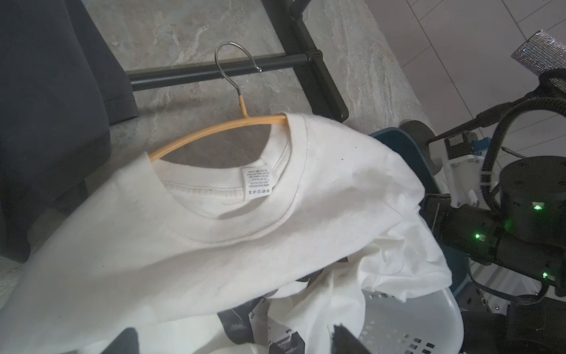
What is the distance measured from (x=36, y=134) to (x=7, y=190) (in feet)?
0.165

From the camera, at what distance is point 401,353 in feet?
1.102

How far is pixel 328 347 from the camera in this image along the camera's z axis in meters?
0.286

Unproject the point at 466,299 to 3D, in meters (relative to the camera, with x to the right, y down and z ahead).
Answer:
(0.304, 0.195, 0.509)

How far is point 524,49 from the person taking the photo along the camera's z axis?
1.436 ft

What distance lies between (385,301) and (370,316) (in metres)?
0.029

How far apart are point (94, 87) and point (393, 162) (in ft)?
1.081

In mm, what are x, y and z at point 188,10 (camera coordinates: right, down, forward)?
(-147, -238, 394)

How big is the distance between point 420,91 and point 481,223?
0.431 meters

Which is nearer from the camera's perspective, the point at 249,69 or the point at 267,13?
the point at 249,69

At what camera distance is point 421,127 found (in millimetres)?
610

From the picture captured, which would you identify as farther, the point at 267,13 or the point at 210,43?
the point at 267,13

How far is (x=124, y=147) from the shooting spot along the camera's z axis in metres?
0.287

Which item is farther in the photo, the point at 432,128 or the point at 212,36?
the point at 432,128

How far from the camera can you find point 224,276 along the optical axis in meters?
0.189

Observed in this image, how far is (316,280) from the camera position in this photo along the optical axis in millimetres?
311

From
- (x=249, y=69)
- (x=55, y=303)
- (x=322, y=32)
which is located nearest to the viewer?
(x=55, y=303)

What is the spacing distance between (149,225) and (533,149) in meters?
0.722

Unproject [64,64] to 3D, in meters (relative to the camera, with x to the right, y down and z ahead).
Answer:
(-0.184, -0.089, 0.199)

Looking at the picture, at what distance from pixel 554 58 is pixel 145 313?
561mm

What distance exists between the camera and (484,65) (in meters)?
0.624

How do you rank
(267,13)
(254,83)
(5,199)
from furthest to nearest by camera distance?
(267,13) → (254,83) → (5,199)

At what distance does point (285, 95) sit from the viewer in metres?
0.451
